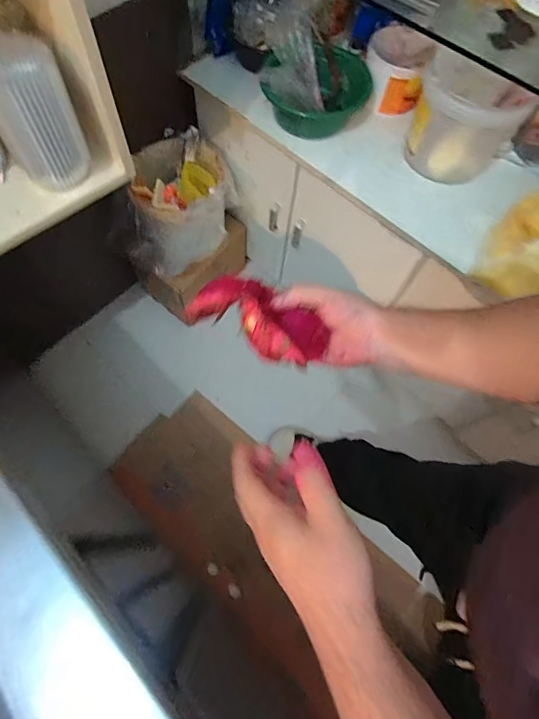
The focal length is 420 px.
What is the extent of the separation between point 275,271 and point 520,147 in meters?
0.802

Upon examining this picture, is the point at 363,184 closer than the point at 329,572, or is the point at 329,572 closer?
the point at 329,572

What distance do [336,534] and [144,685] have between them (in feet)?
1.046

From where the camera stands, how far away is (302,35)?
84.3 cm

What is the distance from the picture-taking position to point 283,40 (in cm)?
84.4

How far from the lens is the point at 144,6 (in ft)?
2.786

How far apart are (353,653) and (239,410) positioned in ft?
4.067

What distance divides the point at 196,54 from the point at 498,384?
1027mm

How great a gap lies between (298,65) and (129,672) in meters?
1.078

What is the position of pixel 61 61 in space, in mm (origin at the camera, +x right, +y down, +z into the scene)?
(-280, -404, 524)

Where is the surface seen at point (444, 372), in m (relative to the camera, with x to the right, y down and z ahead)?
(0.165, 0.009, 0.410)

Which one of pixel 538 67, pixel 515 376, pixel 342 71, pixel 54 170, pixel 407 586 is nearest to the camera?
pixel 515 376

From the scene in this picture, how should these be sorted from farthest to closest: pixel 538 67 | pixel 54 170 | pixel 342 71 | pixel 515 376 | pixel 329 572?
pixel 342 71, pixel 538 67, pixel 54 170, pixel 515 376, pixel 329 572

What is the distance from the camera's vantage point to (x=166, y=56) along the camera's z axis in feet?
3.102

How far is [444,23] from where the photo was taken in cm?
73.7

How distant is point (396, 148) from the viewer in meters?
0.903

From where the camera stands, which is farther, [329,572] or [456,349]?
[456,349]

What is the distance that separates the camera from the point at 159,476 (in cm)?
125.2

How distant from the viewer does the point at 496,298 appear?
0.773m

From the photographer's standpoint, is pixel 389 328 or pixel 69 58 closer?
pixel 389 328

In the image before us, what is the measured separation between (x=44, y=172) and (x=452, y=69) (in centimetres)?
71.2

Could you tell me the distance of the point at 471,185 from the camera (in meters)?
0.883

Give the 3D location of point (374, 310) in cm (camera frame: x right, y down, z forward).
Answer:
(10.2, -5.1, 41.5)
